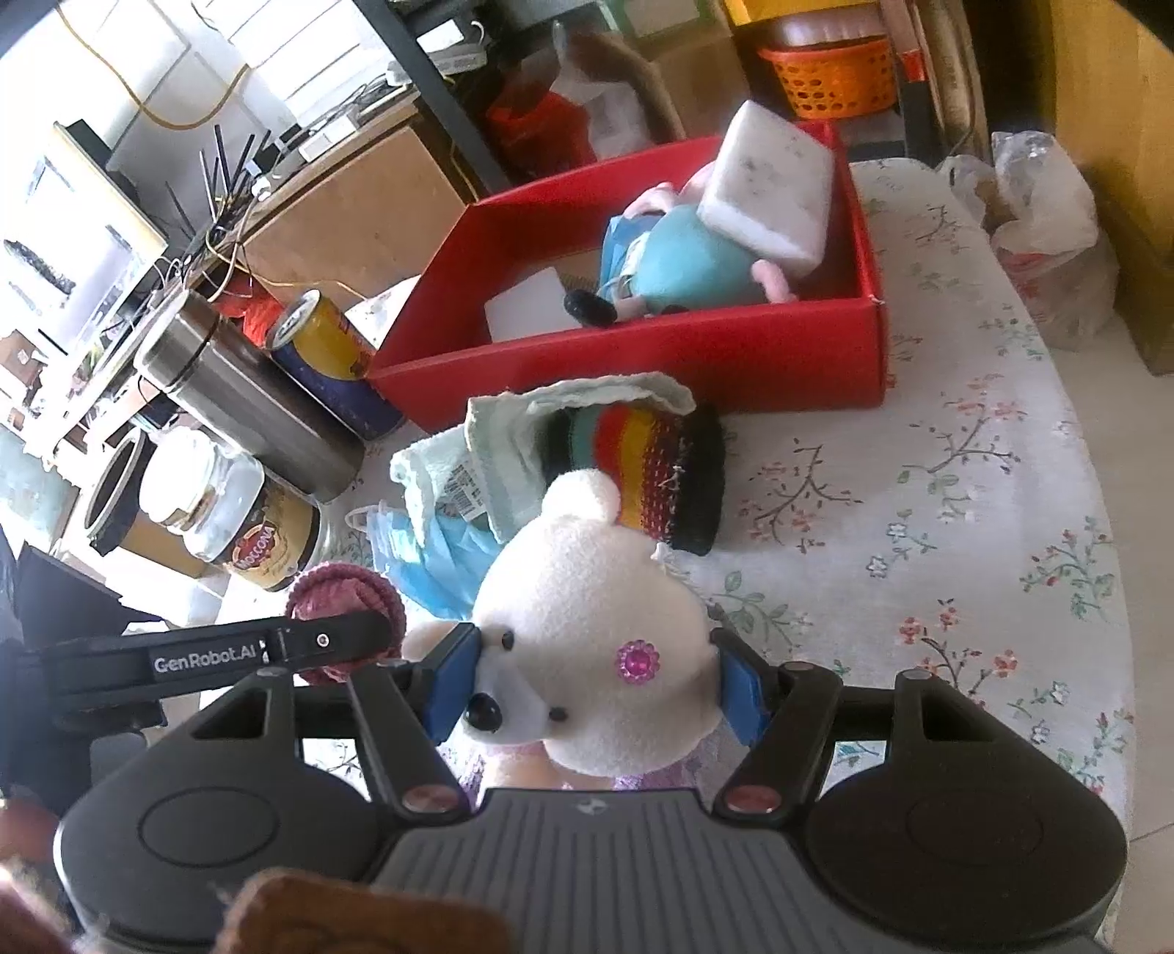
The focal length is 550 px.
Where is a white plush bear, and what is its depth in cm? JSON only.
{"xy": [595, 632], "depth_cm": 11.6}
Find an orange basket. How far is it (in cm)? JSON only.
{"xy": [830, 74], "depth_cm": 50.4}
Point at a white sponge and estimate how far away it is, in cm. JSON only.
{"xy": [771, 184], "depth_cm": 21.2}
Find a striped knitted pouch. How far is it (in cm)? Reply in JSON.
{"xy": [646, 463], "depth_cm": 23.0}
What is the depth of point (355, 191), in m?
0.629
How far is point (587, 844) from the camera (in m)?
0.050
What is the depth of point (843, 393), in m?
0.230
